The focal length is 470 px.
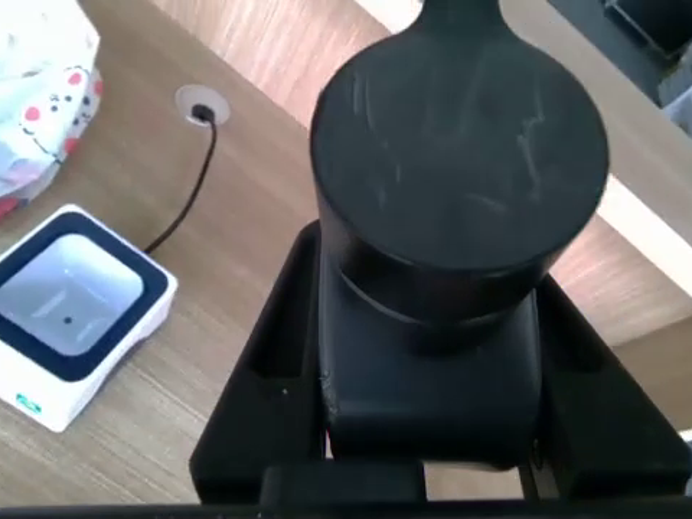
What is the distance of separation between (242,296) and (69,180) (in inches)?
6.82

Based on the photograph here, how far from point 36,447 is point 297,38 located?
407 mm

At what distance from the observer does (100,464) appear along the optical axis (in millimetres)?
326

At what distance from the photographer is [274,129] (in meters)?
0.533

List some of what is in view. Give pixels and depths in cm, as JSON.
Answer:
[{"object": "scanner", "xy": [55, 309], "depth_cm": 31.6}]

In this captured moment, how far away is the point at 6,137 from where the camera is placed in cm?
36.6

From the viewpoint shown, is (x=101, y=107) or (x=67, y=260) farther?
(x=101, y=107)

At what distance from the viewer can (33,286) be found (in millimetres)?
315

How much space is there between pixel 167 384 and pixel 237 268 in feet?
0.395

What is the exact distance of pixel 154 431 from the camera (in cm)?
35.1

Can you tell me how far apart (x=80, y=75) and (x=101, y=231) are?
158 mm

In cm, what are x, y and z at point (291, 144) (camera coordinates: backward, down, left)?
(-53.7, -13.1, 6.1)

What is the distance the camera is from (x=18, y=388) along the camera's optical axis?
30.3 centimetres

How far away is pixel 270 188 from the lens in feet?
1.642

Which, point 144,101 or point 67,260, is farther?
point 144,101

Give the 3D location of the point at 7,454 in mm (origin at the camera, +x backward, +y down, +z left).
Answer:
(-303, 124, 214)

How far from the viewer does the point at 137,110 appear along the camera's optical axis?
0.463 metres
